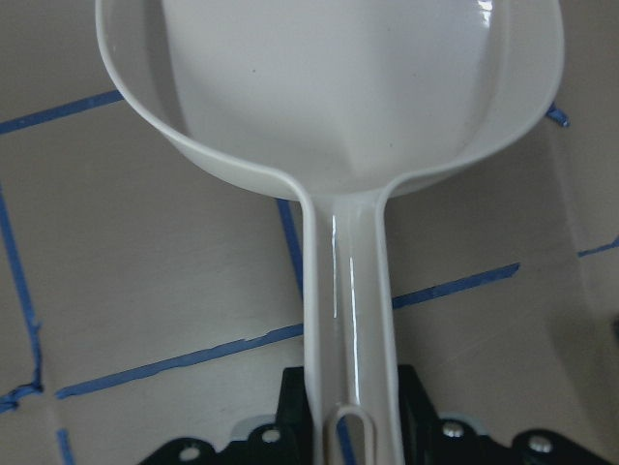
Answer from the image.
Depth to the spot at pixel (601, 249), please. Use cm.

Around 39.2 cm.

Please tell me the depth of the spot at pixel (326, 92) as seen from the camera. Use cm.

Around 23.0 cm.

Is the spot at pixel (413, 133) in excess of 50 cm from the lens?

No.

